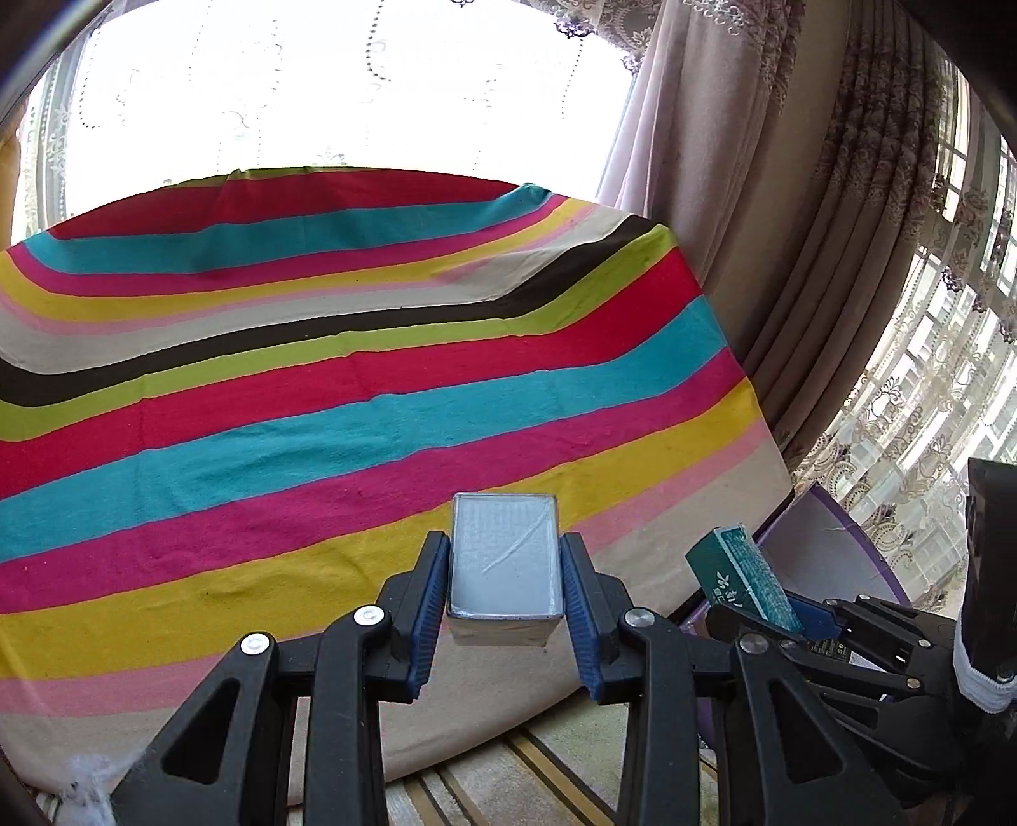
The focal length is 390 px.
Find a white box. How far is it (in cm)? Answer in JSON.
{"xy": [506, 598], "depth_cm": 9.0}
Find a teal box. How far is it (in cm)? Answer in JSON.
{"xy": [729, 566], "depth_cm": 13.8}
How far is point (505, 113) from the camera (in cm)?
46.7
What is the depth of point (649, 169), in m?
0.393
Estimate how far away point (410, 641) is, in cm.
7.1
